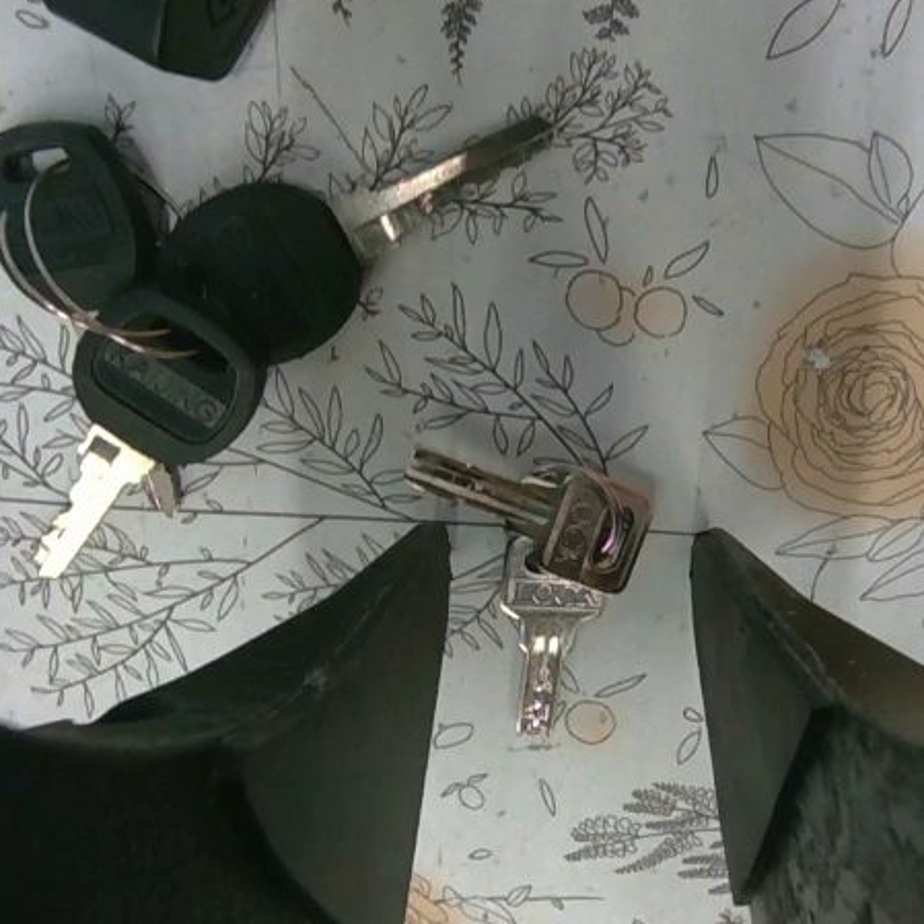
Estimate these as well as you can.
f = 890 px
To line the gripper up with the small silver key at (x=550, y=606), it needs to move three millimetres to the left.
The small metal key at (x=569, y=507) sits nine millimetres from the gripper's fingertips.
